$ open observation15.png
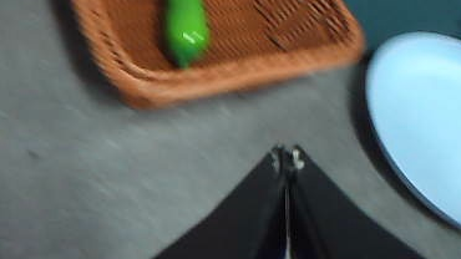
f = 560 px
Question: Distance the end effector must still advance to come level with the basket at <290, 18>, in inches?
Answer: 12.5 in

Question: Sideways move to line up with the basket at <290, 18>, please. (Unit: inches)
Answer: right by 0.1 in

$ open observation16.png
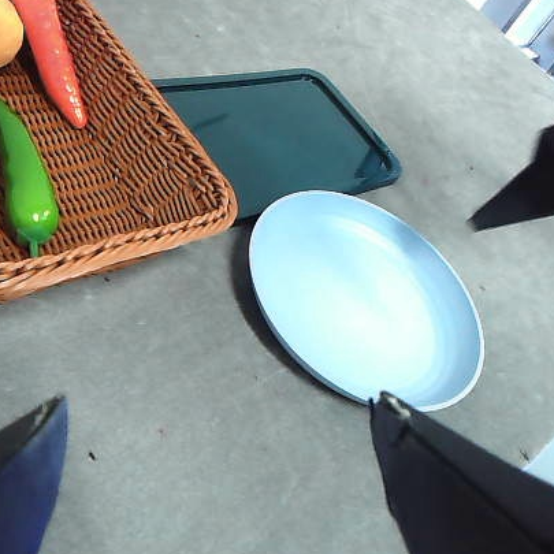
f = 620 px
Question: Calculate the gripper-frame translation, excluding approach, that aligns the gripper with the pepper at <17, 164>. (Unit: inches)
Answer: left by 5.0 in / up by 0.4 in

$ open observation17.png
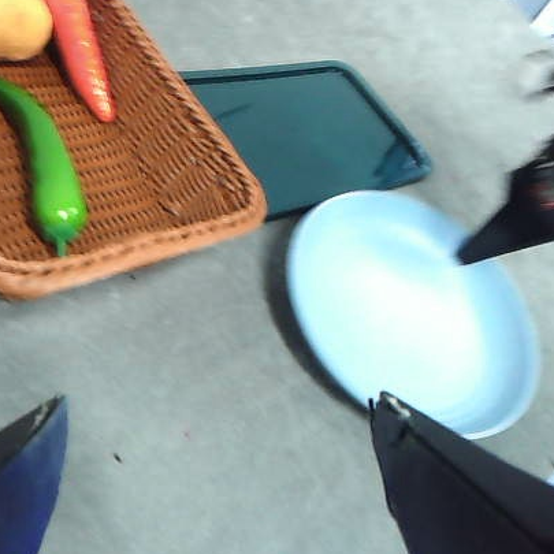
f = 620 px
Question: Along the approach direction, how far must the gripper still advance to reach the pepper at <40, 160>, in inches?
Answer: 10.5 in

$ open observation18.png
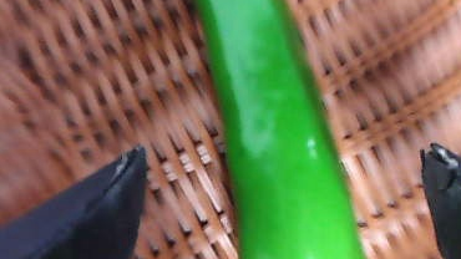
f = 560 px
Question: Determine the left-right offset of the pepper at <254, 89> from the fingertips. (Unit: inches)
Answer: left by 0.3 in

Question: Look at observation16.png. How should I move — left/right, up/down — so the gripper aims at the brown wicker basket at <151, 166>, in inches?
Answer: left by 2.0 in / up by 0.0 in

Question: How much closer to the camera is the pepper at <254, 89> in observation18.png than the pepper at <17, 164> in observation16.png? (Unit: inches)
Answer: 9.7 in

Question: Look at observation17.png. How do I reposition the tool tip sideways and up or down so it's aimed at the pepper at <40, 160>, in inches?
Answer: left by 4.4 in / up by 0.5 in

